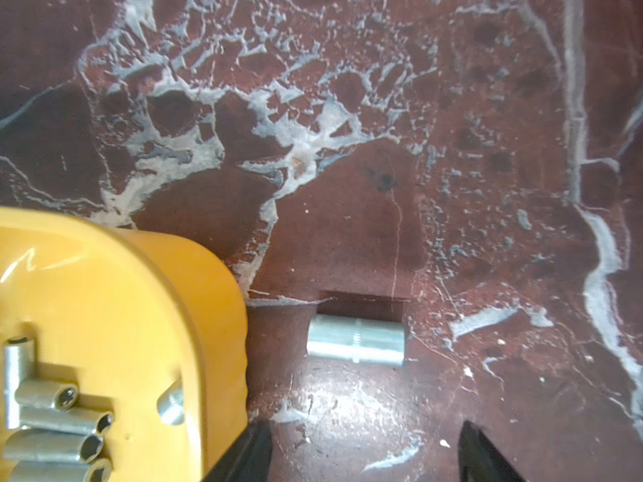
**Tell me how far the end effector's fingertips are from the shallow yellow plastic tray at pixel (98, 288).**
Roughly 0.164m.

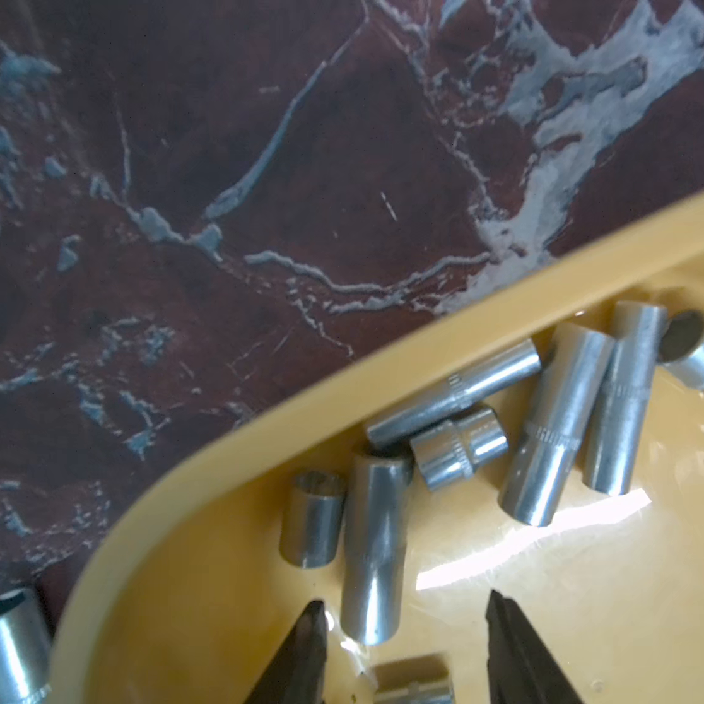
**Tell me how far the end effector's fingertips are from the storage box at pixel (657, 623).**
Roughly 0.085m.

